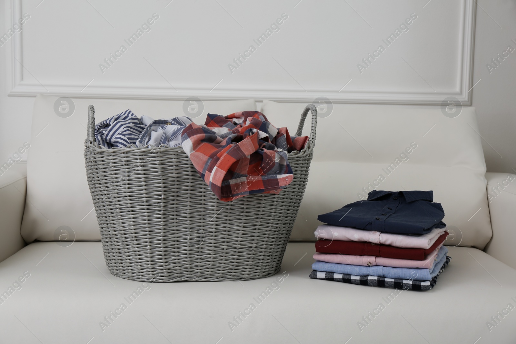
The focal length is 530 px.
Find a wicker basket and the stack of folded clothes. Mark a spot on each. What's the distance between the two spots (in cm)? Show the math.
Wicker basket: pixel (187, 215), depth ~ 125.1 cm
Stack of folded clothes: pixel (384, 242), depth ~ 128.0 cm
Difference in the image plane ~ 47.6 cm
Depth difference = 128.0 - 125.1 = 2.9 cm
Straight-line distance = sqrt(difference in the image plane**2 + depth difference**2) = sqrt(47.6**2 + 2.9**2) = 47.7 cm
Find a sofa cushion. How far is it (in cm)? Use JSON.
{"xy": [68, 167], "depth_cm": 164.7}
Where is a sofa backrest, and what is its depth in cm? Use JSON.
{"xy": [329, 178], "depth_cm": 168.0}
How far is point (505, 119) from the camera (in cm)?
221.7
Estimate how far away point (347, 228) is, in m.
1.329
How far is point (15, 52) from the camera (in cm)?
203.9
